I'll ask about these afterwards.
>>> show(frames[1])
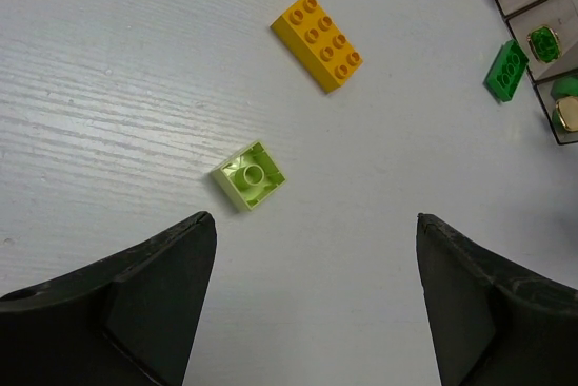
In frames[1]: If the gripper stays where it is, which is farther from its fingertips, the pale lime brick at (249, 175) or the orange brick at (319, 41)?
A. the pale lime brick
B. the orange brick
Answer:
B
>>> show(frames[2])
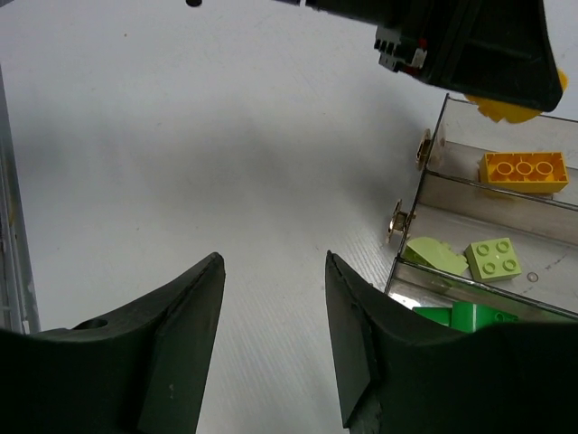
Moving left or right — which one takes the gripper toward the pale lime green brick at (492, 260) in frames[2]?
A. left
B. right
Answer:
B
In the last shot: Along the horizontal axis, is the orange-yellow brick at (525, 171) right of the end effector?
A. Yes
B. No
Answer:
A
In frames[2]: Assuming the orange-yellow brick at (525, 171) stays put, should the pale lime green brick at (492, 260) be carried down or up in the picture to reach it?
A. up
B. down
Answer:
A
